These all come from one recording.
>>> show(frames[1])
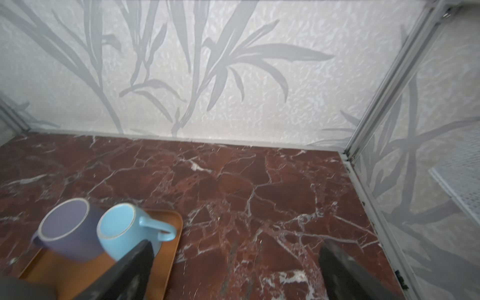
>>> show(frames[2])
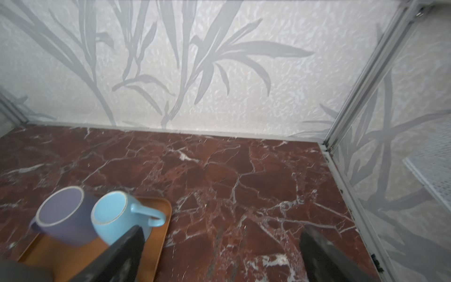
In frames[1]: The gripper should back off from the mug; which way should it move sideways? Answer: Right
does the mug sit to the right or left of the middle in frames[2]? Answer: Left
